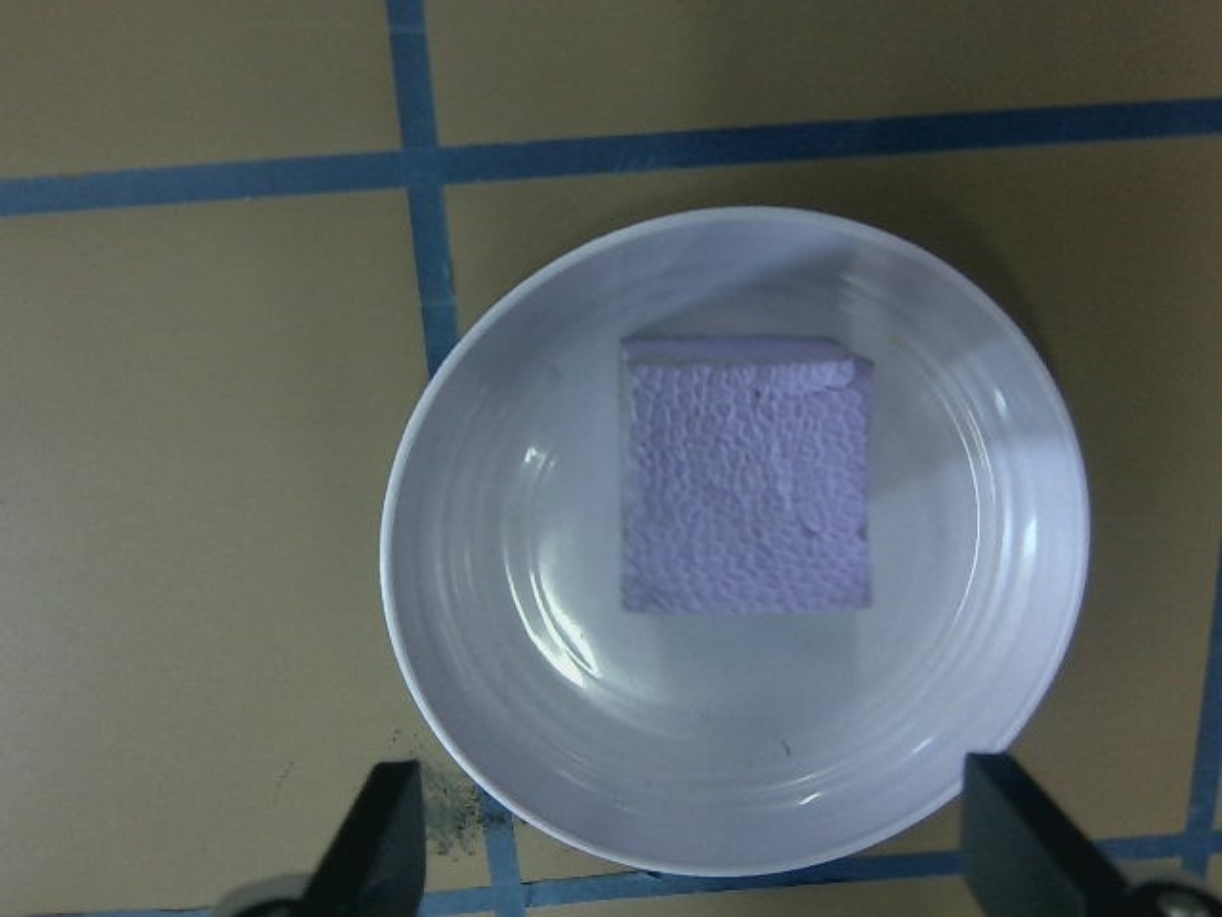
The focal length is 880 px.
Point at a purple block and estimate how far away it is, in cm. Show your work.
Pixel: (749, 478)
Edges: (619, 473), (869, 473)
Size in the image = 869 − 619 = 250 px
Actual size ≈ 5.7 cm
Depth = focal length × actual size ÷ size in the image = 880 × 5.7 ÷ 250 = 20.1 cm
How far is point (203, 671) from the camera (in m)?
0.279
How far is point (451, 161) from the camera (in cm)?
24.3
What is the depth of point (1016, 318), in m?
0.258
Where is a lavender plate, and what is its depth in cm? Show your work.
Pixel: (480, 633)
Edges: (380, 542), (1089, 542)
Size in the image = 1089 − 380 = 709 px
Actual size ≈ 19.8 cm
Depth = focal length × actual size ÷ size in the image = 880 × 19.8 ÷ 709 = 24.6 cm
